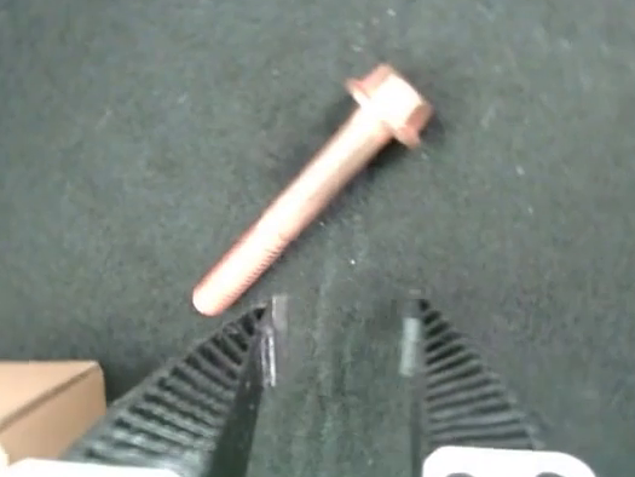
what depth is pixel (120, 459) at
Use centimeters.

about 8.0 cm

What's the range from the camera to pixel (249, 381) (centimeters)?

about 10.9 cm

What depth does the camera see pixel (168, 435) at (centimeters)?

about 8.5 cm

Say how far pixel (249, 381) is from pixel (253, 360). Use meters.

about 0.004 m

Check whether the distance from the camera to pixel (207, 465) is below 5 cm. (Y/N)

N

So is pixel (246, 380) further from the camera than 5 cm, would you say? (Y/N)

Y

